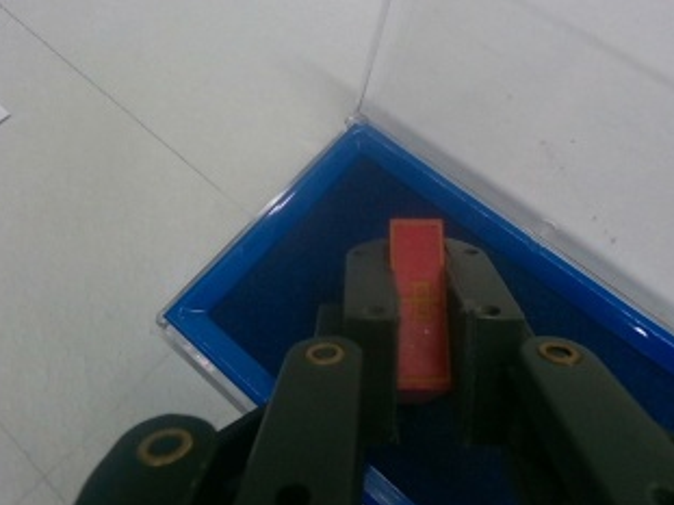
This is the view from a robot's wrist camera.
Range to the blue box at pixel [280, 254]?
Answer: Estimated at 5.3 in.
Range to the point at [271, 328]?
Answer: Estimated at 5.0 in.
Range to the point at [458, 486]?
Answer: Estimated at 4.3 in.
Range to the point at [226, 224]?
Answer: Estimated at 6.2 in.
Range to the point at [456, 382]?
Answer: Estimated at 3.2 in.
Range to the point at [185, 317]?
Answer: Estimated at 5.1 in.
